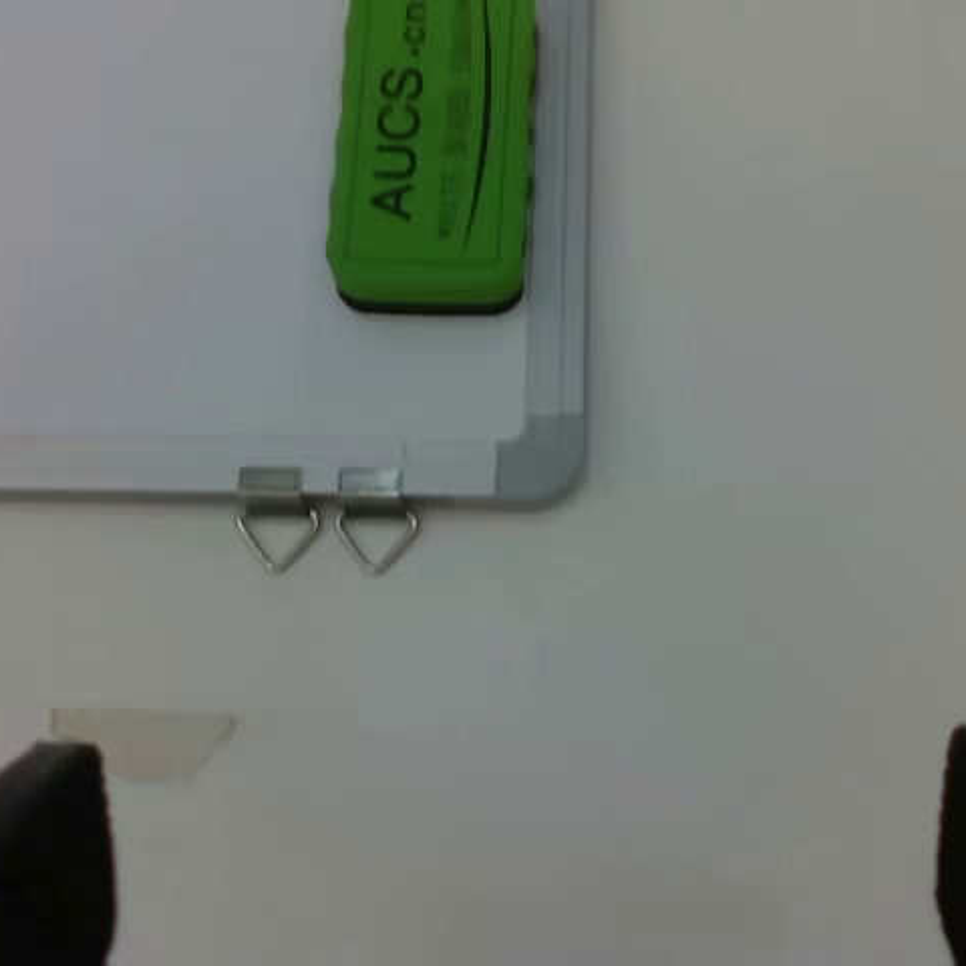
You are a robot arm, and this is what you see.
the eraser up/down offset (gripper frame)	up: 2.3 centimeters
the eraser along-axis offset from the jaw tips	28.4 centimeters
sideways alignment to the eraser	left: 1.2 centimeters
